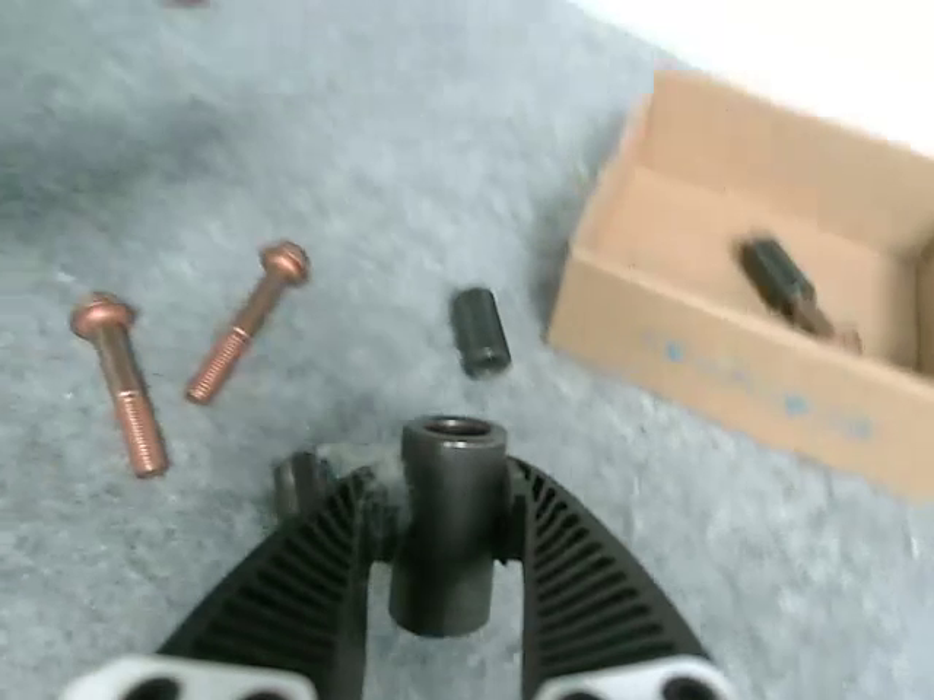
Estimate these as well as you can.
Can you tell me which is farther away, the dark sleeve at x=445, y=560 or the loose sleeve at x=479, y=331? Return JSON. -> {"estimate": "loose sleeve"}
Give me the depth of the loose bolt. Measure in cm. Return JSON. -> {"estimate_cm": 21.8}
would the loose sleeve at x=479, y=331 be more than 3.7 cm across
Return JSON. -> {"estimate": false}
